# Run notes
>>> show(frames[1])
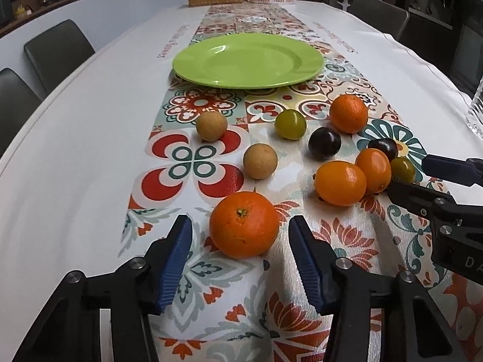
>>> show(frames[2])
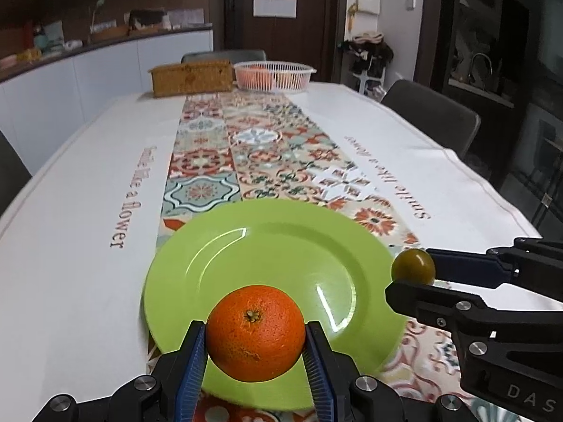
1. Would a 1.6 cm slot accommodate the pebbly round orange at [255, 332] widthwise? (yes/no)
no
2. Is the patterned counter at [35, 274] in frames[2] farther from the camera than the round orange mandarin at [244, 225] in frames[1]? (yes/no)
yes
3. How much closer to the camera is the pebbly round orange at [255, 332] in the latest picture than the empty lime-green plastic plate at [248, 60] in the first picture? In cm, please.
22.1 cm
